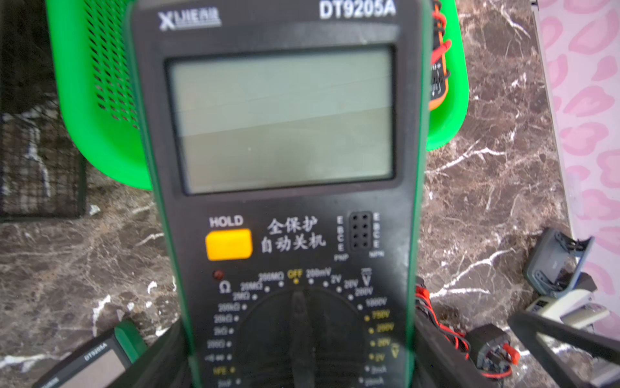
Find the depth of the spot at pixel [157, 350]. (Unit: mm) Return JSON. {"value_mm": 66}
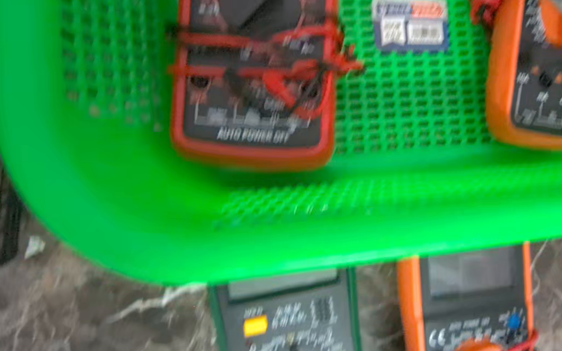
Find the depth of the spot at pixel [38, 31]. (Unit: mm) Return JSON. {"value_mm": 158}
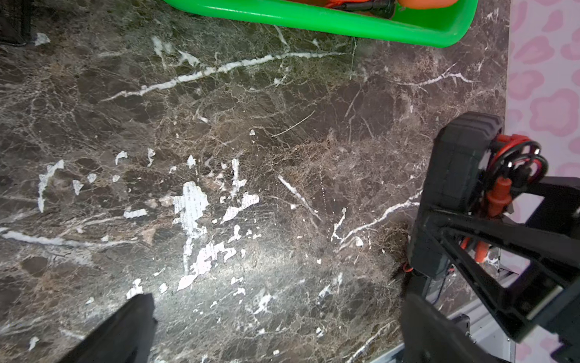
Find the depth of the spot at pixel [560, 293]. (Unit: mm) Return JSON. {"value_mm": 142}
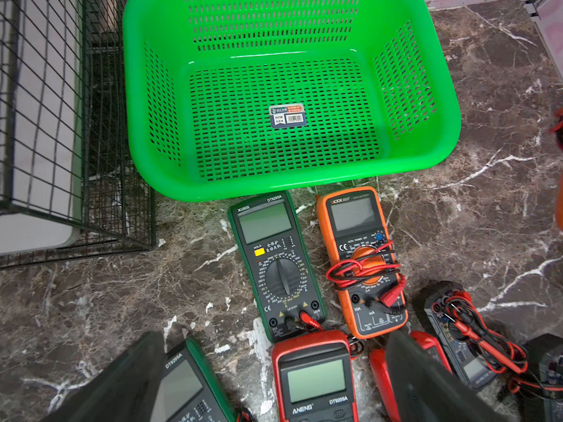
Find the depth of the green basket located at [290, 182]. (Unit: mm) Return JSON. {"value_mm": 245}
